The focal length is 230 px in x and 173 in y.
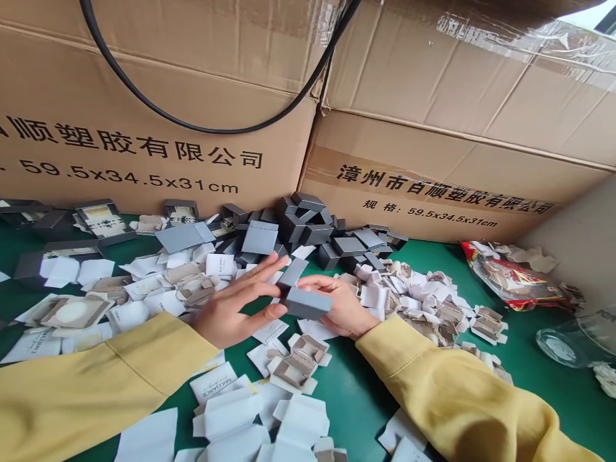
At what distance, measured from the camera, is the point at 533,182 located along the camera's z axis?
1.306 ft

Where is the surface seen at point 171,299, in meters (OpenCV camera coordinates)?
(-0.166, 0.111, 0.298)

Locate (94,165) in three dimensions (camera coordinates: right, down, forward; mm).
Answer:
(-309, -127, 363)

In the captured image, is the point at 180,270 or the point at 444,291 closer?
the point at 180,270

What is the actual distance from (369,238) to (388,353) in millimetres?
242

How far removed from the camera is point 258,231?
0.36 m

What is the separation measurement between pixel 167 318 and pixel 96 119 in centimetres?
32.6

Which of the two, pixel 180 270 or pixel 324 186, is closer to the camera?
pixel 180 270

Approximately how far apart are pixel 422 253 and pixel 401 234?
9.2 centimetres

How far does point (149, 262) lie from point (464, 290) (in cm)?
57.4

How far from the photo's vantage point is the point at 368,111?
0.31 meters

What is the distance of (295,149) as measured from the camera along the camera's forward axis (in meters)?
0.36

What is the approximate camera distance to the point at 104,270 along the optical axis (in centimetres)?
34.3

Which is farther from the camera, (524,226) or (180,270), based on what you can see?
(524,226)

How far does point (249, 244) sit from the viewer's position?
350 millimetres

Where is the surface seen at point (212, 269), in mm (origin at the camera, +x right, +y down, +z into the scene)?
(-132, 71, 335)

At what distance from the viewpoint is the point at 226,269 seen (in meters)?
0.35

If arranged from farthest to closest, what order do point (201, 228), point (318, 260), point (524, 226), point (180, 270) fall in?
1. point (524, 226)
2. point (318, 260)
3. point (201, 228)
4. point (180, 270)

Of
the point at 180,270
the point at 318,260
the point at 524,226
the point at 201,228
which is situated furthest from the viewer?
the point at 524,226

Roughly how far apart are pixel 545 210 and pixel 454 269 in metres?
0.26

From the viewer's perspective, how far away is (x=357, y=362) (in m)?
0.28

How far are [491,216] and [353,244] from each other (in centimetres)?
34.3

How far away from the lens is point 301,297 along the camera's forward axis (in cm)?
24.9
